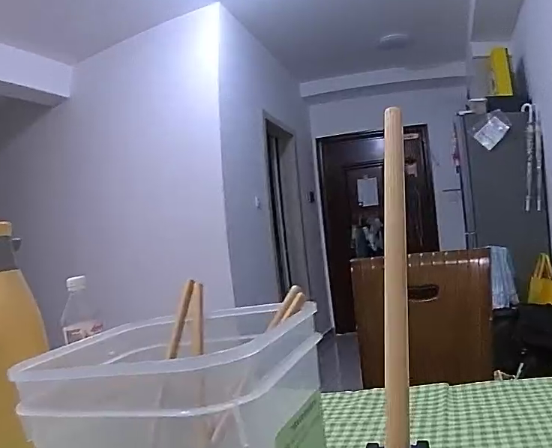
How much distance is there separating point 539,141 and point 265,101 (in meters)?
2.149

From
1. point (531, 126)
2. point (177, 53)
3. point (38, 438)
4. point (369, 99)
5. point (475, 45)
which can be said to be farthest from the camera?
point (369, 99)

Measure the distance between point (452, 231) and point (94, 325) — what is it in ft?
14.268

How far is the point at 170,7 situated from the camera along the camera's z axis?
3007 millimetres

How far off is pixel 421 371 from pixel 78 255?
289.2 centimetres

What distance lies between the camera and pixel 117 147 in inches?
126.54

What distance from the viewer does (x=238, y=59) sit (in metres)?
3.309

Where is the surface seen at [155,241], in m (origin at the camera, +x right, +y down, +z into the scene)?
(-0.815, 0.086, 3.064)

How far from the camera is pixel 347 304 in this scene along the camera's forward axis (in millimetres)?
4868

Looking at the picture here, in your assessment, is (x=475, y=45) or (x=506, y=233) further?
(x=475, y=45)

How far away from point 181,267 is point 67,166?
1362 millimetres

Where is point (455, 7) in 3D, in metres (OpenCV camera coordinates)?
(1.244, -1.775, 3.176)

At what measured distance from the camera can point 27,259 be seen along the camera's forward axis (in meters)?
3.561

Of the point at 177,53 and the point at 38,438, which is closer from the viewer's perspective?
the point at 38,438

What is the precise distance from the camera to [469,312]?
1144mm

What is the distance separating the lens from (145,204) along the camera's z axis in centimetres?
310.1

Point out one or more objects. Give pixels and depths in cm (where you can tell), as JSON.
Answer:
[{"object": "wooden chopstick", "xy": [394, 306], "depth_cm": 13.9}, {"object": "clear plastic container", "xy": [162, 434]}]

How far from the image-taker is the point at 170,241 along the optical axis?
3021 millimetres
